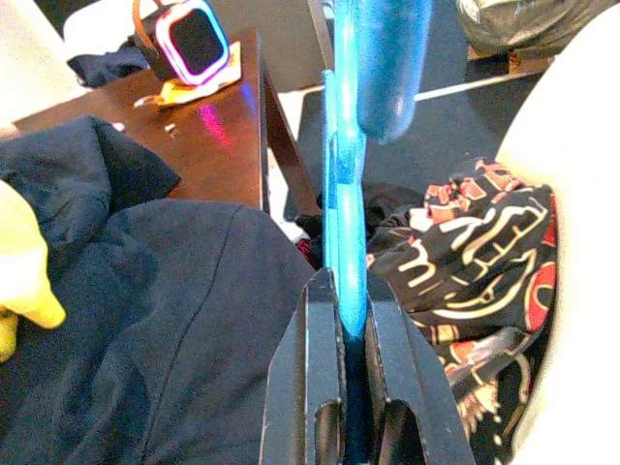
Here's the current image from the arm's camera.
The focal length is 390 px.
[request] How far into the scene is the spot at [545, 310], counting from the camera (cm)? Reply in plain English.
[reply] From the lens, the spot at [545, 310] is about 32.1 cm away.
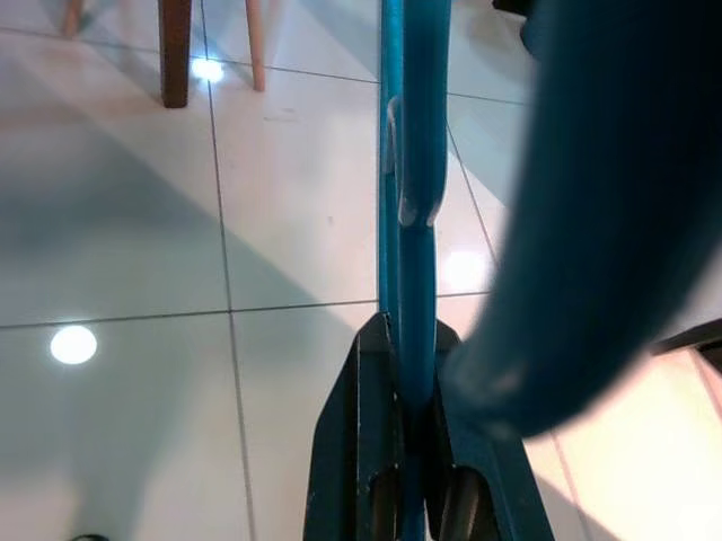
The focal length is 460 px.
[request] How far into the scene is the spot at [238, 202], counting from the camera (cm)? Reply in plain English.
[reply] From the lens, the spot at [238, 202] is about 88.1 cm away.
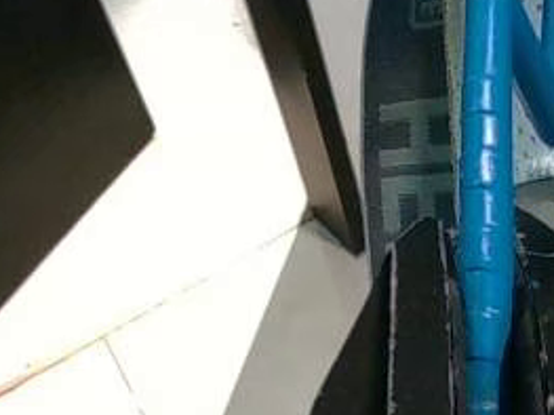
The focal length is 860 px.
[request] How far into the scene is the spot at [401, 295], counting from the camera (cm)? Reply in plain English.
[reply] From the lens, the spot at [401, 295] is about 8.0 cm away.
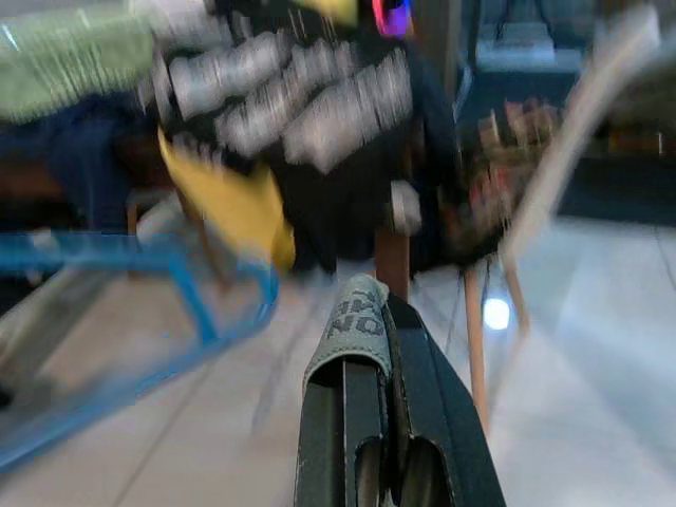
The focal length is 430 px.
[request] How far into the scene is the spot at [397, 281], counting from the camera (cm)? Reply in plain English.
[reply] From the lens, the spot at [397, 281] is about 62.6 cm away.
